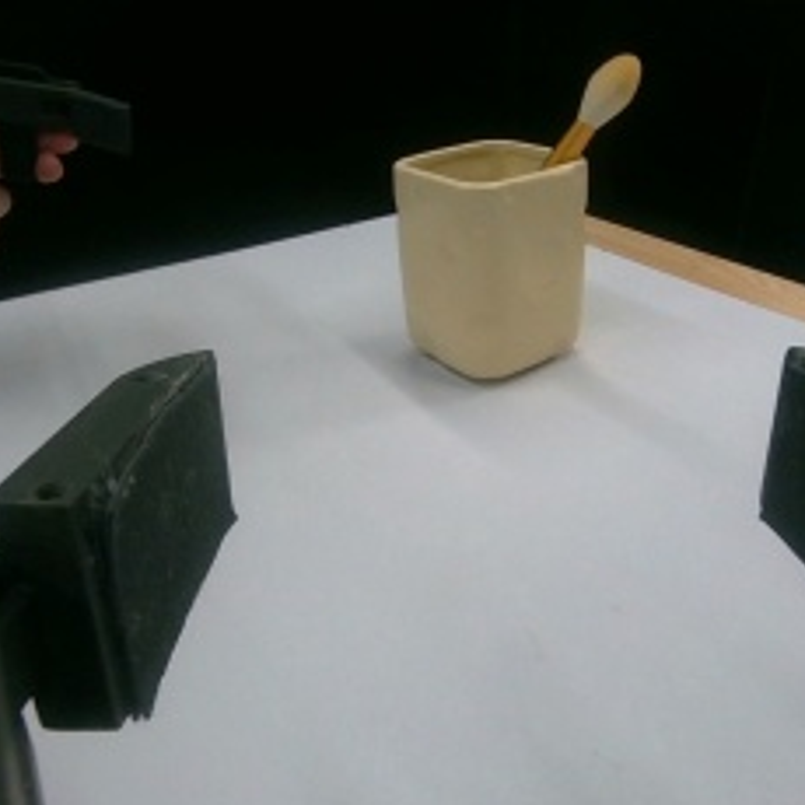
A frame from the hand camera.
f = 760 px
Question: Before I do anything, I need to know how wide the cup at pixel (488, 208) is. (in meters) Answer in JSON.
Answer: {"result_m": 0.098}

